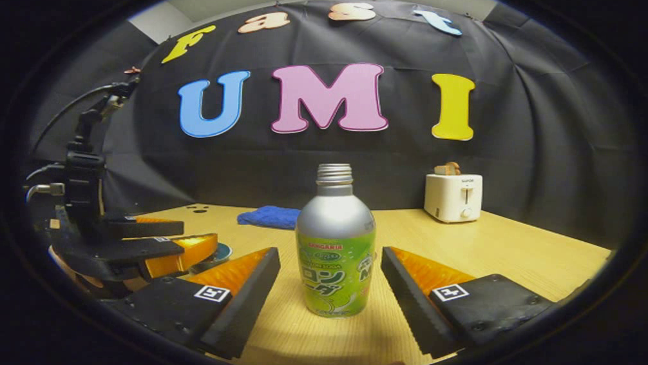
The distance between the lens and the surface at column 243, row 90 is 591 millimeters.
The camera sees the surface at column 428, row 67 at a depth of 524 millimeters.
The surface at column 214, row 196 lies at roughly 701 millimeters from the camera.
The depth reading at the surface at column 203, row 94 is 577 millimeters.
